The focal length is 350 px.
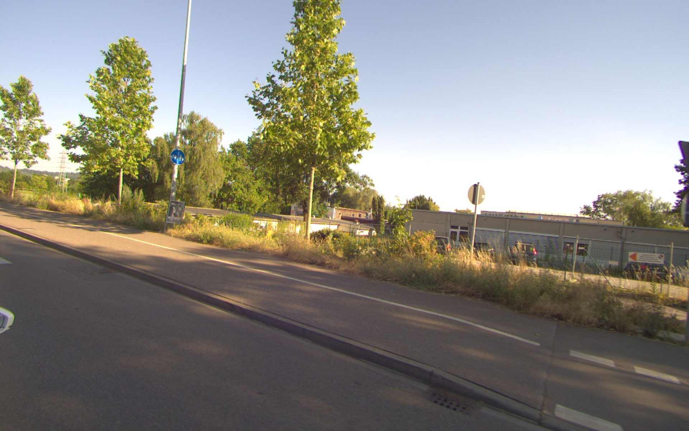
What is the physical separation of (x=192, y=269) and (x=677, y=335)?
30.9ft

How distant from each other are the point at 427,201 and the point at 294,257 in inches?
2236

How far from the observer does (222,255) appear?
32.0 ft

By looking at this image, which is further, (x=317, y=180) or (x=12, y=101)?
(x=12, y=101)

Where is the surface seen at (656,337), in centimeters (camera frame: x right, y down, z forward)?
(532, 185, 607)

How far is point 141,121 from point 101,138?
103 inches

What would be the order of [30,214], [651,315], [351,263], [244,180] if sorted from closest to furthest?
1. [651,315]
2. [351,263]
3. [30,214]
4. [244,180]

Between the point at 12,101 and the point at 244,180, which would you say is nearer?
the point at 12,101

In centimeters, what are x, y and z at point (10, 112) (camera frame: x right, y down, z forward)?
(-2204, -710, 2326)

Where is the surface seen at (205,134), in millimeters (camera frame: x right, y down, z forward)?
(-21430, -13265, 53811)

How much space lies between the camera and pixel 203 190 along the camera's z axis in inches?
2180

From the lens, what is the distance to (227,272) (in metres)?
7.60

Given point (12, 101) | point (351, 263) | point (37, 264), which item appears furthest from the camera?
point (12, 101)

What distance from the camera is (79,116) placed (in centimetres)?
1732

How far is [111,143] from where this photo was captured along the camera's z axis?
18.0 meters

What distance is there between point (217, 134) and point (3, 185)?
1308 inches

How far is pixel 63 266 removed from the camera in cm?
726

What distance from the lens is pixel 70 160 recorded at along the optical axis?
679 inches

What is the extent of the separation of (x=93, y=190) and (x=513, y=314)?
7346cm

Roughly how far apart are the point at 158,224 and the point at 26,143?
18.0 m

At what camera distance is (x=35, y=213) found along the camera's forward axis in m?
17.0

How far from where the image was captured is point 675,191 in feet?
140

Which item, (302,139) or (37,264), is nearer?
(37,264)
